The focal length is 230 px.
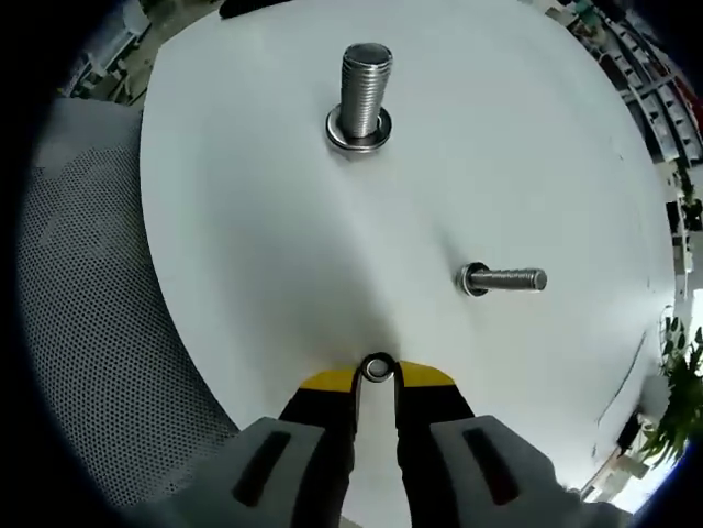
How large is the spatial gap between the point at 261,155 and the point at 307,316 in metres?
0.099

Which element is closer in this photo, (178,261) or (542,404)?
(178,261)

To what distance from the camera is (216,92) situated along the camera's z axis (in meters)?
0.117

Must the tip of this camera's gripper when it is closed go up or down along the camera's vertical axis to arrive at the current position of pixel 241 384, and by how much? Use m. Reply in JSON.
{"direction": "down", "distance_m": 0.020}

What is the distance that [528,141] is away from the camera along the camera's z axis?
14.2cm

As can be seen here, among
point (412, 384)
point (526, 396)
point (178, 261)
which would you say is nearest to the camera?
point (412, 384)

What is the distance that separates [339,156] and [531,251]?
5.67 inches

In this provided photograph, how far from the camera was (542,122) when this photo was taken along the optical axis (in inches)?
5.77

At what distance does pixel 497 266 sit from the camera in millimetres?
133

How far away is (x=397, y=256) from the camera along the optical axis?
126mm

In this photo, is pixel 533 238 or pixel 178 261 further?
pixel 533 238

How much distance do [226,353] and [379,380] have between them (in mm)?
92

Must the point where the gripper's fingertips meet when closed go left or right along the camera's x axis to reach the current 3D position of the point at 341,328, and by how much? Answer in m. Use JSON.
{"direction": "left", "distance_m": 0.026}

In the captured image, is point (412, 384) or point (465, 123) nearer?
point (412, 384)

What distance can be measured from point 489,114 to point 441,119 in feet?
0.163

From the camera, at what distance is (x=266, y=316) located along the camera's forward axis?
0.386 ft

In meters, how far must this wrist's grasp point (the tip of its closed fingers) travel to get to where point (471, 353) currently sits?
0.054

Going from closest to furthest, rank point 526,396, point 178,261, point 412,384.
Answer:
point 412,384
point 178,261
point 526,396

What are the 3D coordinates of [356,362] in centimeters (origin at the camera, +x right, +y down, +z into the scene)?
(-0.6, 5.6, 12.1)

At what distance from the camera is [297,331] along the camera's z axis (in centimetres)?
11.9

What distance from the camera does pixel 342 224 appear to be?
0.406 feet

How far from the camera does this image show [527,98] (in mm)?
147

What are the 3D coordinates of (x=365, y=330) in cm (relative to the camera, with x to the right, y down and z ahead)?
(-0.2, 3.7, 12.3)

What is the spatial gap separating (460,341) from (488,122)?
0.526 feet

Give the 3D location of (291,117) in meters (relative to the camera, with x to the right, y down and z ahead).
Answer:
(-0.049, -0.094, 0.122)

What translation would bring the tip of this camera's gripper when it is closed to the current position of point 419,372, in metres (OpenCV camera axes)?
(0.011, -0.008, -0.037)

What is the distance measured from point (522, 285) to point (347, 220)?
0.302 feet
